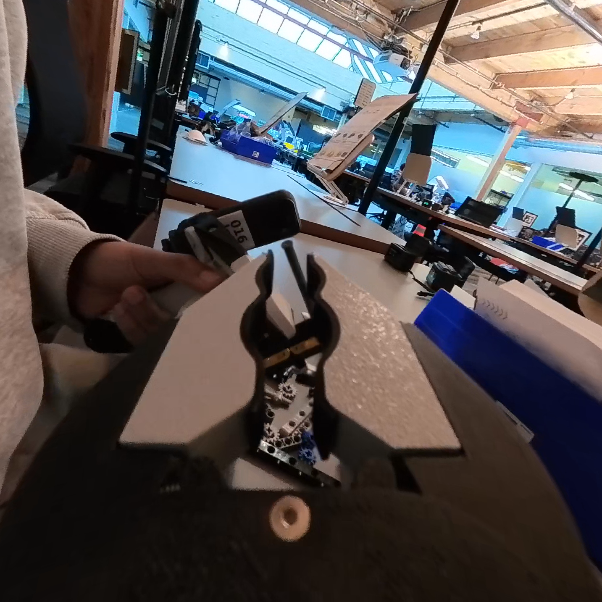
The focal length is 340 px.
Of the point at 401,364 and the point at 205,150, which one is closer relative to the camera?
the point at 401,364

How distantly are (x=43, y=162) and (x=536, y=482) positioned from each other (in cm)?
121.8

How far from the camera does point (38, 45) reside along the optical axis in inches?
31.58

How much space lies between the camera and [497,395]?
0.333 meters

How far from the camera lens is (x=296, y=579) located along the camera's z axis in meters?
0.046

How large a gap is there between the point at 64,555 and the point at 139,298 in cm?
21.4

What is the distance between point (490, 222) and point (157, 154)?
332.6cm

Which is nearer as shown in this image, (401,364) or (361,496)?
(361,496)

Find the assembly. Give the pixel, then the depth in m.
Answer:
(291,353), 0.198 m

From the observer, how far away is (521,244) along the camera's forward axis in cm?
432.8

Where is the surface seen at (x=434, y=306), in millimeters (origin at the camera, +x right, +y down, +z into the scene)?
(159, 3, 409)

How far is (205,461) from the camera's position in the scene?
61 millimetres

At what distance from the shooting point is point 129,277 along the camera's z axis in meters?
0.251

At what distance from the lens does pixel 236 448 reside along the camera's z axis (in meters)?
0.073

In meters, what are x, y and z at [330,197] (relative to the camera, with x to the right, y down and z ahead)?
(0.131, -0.468, 1.467)

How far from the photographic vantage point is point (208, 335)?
0.089 metres

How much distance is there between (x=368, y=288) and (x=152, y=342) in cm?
58.6

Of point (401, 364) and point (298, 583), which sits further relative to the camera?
point (401, 364)

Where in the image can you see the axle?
[292,269]
